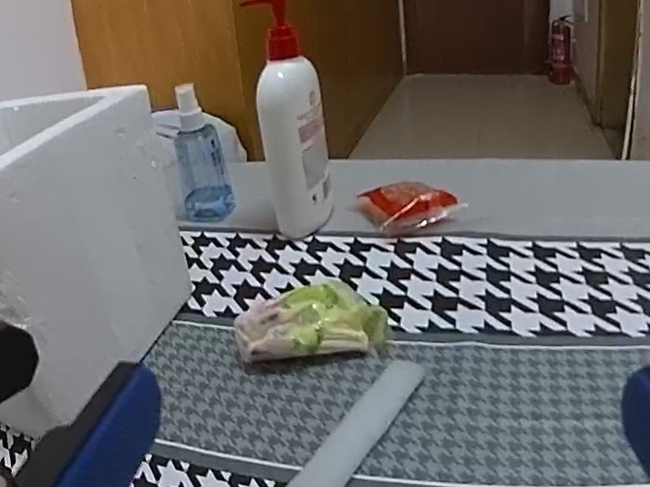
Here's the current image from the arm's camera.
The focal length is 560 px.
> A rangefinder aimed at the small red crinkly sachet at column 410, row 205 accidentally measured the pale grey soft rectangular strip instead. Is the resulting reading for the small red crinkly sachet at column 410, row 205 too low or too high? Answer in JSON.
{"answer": "too low"}
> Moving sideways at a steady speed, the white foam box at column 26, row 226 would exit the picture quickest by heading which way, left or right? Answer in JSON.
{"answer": "left"}
